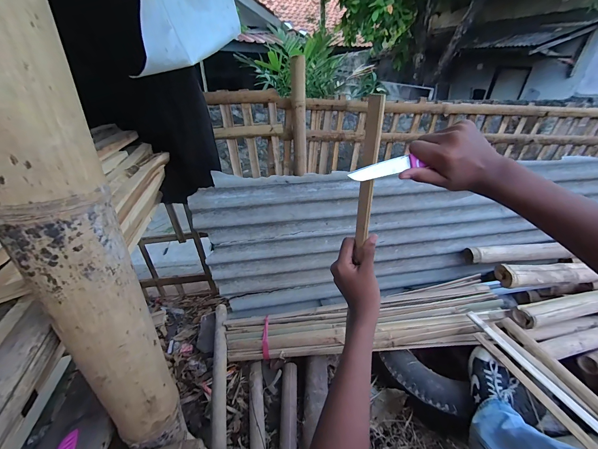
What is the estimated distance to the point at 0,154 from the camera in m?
0.18

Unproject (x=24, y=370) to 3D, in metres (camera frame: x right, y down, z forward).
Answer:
(-0.263, 0.140, 0.255)

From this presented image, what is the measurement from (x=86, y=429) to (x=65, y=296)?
255mm

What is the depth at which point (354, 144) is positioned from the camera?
1138 mm

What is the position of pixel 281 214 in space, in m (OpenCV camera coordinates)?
(-0.066, -0.039, 1.010)

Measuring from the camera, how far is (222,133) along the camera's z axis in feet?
3.33

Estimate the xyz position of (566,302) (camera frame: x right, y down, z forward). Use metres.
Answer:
(0.840, 0.245, 0.841)

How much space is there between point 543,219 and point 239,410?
97.5cm

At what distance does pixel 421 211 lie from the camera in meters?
1.09

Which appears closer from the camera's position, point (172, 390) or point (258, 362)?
point (172, 390)

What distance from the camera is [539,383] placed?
695 millimetres

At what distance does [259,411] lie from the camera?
85.6cm

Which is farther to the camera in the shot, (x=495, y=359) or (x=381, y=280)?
(x=381, y=280)

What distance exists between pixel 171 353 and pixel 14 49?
1.14m

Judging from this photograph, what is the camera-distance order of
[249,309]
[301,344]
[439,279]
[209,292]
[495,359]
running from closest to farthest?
[495,359] → [301,344] → [249,309] → [439,279] → [209,292]

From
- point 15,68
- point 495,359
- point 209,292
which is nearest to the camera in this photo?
point 15,68

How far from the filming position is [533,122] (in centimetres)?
116.5

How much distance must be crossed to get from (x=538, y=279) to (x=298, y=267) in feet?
2.78

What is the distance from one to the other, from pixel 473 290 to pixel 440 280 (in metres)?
0.25

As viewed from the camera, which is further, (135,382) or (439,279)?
(439,279)

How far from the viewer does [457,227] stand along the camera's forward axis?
3.735ft

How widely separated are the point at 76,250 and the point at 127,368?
0.569 feet

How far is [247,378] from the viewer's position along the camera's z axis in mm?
949
